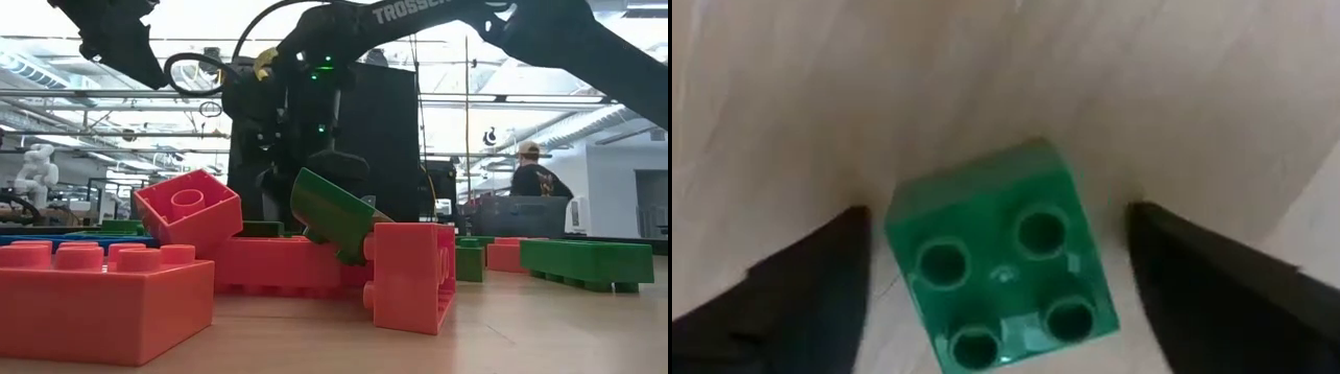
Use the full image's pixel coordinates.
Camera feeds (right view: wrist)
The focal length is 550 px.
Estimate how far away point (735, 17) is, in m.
0.080
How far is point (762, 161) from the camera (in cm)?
8.6
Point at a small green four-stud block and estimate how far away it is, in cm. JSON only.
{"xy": [1000, 283], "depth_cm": 7.5}
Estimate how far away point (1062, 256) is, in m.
0.077
